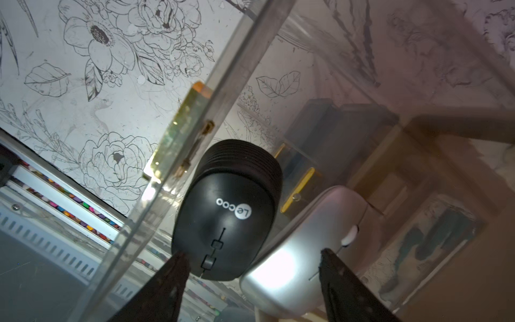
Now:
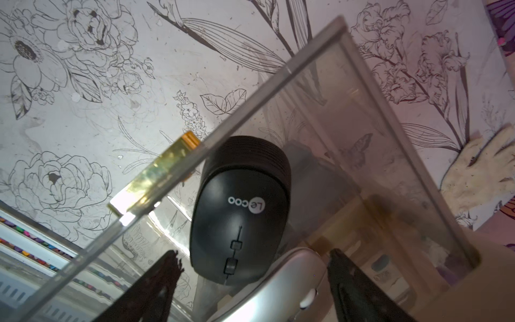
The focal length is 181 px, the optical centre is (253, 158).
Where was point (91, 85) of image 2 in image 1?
[155, 68]
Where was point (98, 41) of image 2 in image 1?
[164, 24]
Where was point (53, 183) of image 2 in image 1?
[117, 162]
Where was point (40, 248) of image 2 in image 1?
[102, 223]
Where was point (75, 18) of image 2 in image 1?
[145, 2]
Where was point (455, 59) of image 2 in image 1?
out of view
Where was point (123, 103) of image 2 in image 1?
[183, 86]
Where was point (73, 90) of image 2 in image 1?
[139, 72]
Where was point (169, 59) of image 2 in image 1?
[228, 42]
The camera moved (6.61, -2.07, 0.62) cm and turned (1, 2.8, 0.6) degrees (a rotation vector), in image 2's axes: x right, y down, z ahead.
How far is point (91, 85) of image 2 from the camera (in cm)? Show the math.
In image 1: (155, 68)
Lens distortion: small, but non-square pixels can throw off triangulation
Depth by eye ≈ 23.8 cm
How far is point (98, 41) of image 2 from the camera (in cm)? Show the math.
In image 1: (164, 24)
Lens distortion: small, but non-square pixels can throw off triangulation
Depth by eye ≈ 22.8 cm
